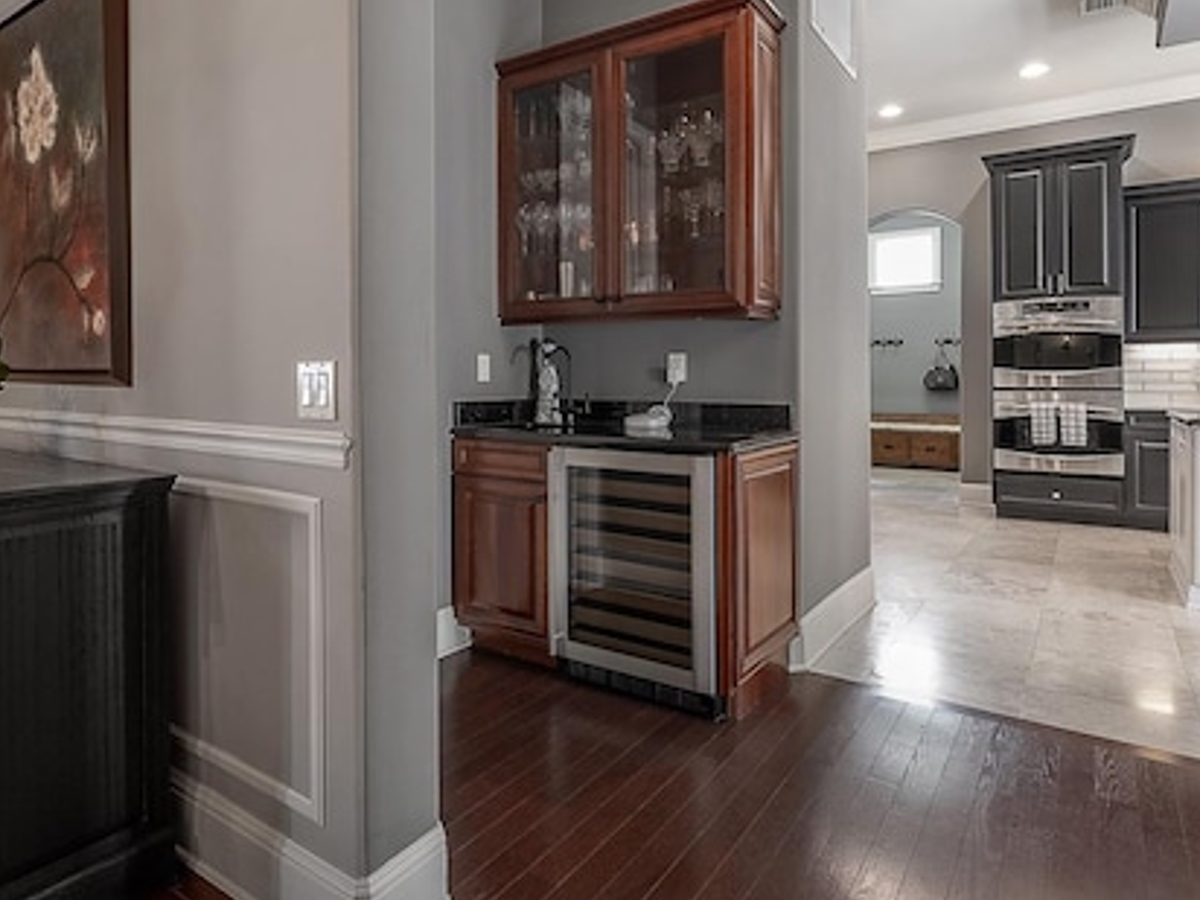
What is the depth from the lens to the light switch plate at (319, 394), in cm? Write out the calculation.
Edge pixels: (316, 360), (316, 421)
True size across the view ≈ 12.3 cm
Apparent size = 421 - 360 = 61 px
Focal length ≈ 810 px
Depth = focal length · true size / apparent size = 810 · 12.3 / 61 = 163.3 cm
